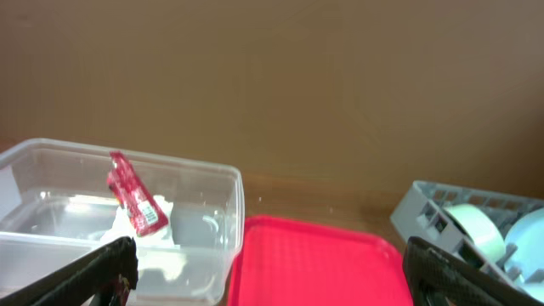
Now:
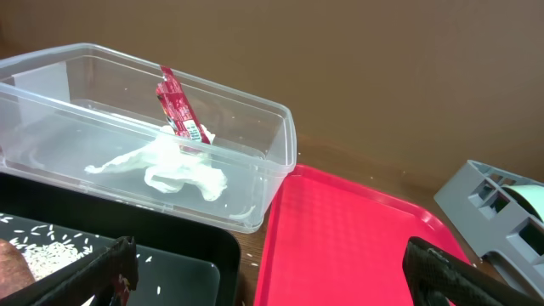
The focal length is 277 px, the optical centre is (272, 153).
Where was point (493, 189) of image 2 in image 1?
[435, 210]
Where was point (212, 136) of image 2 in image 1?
[170, 206]
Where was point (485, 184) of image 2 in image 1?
[429, 206]
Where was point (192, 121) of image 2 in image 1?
[147, 202]
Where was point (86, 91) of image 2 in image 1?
[36, 180]
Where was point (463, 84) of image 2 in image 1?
[401, 112]
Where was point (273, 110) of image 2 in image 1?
[224, 172]
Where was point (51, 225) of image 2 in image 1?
out of view
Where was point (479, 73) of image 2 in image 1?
[414, 101]
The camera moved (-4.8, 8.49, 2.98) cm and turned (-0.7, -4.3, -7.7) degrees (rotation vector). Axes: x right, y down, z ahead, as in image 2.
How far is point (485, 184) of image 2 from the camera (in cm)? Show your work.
Same point in image 1: (429, 206)
Lens distortion: small
Corrected for the turn = (429, 206) rotated by (0.7, 4.3, 7.7) degrees = (448, 228)
Shift in y = 228 - 184 = 44 px
Pixels from centre = 228 - 153 = 75 px
Depth = (focal length * move down - pixels from centre * move ahead) / shift = (277 * 8.49 - 75 * 2.98) / 44 = (2351.73 - 223.5) / 44 = 2128.23 / 44 = 48.4 cm
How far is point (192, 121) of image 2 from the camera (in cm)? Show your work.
Same point in image 1: (147, 202)
Lens distortion: small
Corrected for the turn = (147, 202) rotated by (0.7, 4.3, 7.7) degrees = (166, 182)
Shift in y = 182 - 121 = 61 px
Pixels from centre = 182 - 153 = 29 px
Depth = (focal length * move down - pixels from centre * move ahead) / shift = (277 * 8.49 - 29 * 2.98) / 61 = (2351.73 - 86.42) / 61 = 2265.31 / 61 = 37.1 cm
